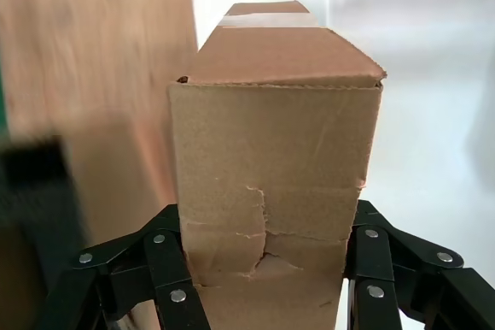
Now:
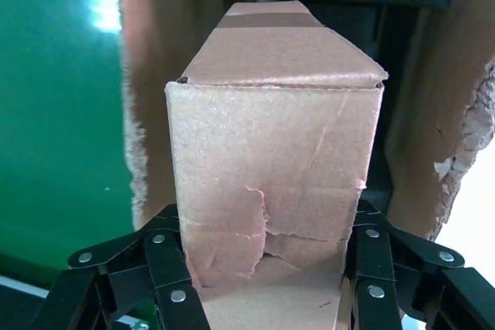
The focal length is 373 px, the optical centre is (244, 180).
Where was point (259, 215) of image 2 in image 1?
moved
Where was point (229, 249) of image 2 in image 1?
moved
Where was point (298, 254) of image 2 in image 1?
moved
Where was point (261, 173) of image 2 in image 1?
moved
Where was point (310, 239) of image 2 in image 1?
moved
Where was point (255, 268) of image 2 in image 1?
moved
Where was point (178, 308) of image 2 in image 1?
on the gripper
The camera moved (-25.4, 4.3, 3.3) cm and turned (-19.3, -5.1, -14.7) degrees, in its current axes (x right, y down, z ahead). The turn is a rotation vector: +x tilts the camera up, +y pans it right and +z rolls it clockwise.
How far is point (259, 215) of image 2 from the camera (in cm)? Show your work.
In image 1: it moved, so can't triangulate
Depth ≈ 11.8 cm
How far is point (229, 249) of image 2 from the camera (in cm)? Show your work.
In image 1: it moved, so can't triangulate
Depth ≈ 12.5 cm
